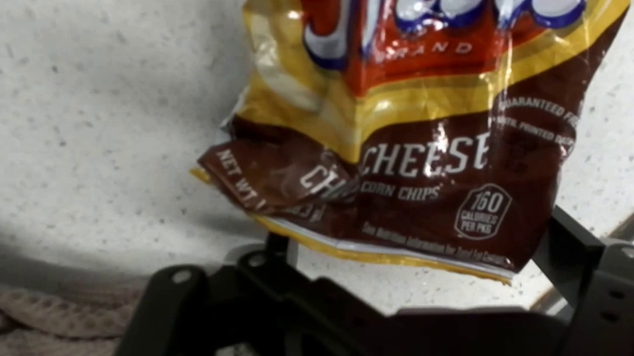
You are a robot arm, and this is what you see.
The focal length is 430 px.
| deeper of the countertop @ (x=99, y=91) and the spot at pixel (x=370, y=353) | the countertop @ (x=99, y=91) |
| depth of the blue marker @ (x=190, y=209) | not visible |
